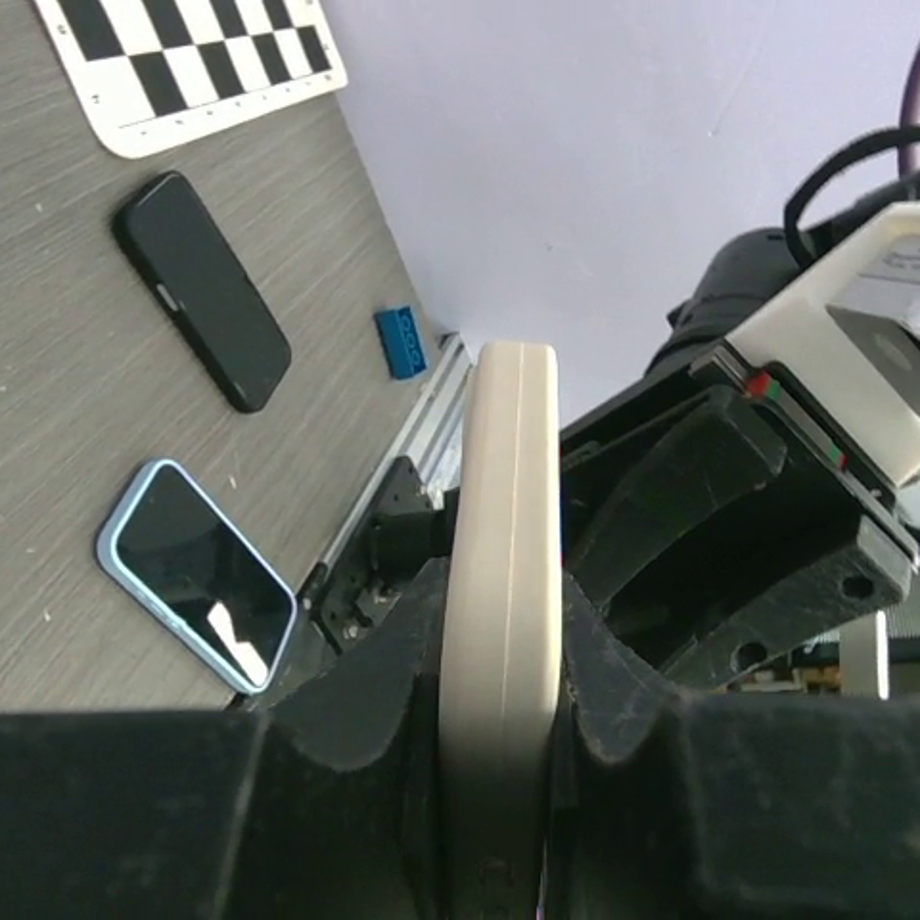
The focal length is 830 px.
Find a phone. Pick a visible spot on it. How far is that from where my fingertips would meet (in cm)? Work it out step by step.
Where the fingertips would meet: at (488, 564), depth ≈ 14.9 cm
Phone: at (169, 238), depth ≈ 50.1 cm
Ahead = object depth − fingertip depth = 50.1 − 14.9 = 35.2 cm
Right of the fingertips ≈ -20.1 cm
Down from the fingertips ≈ -15.4 cm
Straight-line distance = √(ahead² + right² + down²) = √(35.2² + (-20.1)² + (-15.4)²) = 43.4 cm
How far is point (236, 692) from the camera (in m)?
0.516
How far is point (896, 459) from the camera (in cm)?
20.8
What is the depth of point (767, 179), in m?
0.741
